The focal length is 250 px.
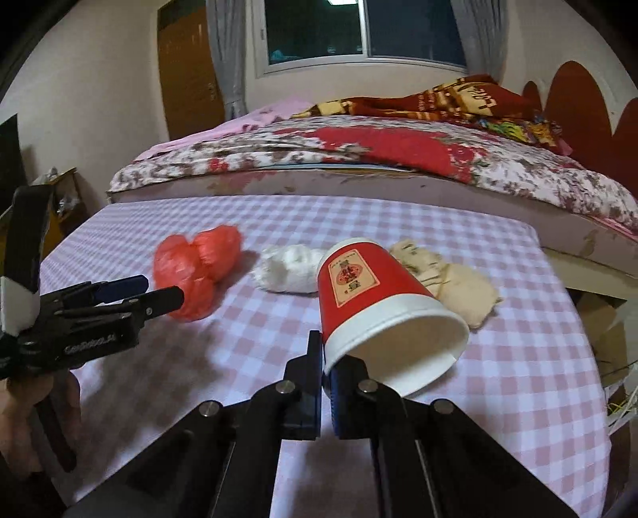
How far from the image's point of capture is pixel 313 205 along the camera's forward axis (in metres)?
0.362

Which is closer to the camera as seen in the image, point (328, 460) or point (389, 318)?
point (389, 318)

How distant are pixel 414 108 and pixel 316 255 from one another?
1272 mm

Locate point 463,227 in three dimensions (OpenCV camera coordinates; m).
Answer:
(0.191, -0.063, 0.284)

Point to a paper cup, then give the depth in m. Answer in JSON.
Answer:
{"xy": [371, 303], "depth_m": 0.098}

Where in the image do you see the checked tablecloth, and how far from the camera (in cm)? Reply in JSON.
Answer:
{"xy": [518, 359], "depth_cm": 13.6}

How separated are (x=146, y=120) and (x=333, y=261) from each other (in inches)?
107.86

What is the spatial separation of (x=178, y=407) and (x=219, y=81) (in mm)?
2146

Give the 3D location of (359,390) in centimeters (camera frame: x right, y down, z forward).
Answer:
(1.3, 4.0, 7.7)

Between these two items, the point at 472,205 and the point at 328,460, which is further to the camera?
the point at 472,205

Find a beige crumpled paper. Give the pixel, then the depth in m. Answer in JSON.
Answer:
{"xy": [455, 287], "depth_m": 0.165}

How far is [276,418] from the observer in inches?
2.59

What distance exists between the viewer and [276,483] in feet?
0.330

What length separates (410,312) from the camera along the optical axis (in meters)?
0.087

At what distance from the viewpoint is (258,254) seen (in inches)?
10.90

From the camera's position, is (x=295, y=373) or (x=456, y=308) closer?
(x=295, y=373)

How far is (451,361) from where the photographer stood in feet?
0.401

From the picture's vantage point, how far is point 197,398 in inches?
5.72

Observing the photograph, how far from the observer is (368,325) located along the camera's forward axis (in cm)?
8.9

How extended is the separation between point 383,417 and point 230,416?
4.9 centimetres
